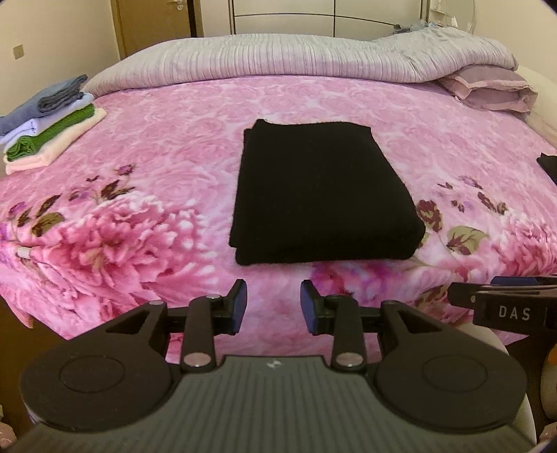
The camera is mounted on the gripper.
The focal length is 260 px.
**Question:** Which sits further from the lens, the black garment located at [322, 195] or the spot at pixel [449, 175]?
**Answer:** The spot at pixel [449, 175]

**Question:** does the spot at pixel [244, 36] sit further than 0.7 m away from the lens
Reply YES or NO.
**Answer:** YES

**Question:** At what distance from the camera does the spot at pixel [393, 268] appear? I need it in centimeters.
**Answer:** 26.2 cm

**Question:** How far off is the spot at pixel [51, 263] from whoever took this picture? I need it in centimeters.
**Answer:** 26.4 cm

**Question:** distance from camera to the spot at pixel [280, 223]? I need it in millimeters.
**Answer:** 256 mm

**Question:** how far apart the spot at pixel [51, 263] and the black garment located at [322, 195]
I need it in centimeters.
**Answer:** 37.5 cm

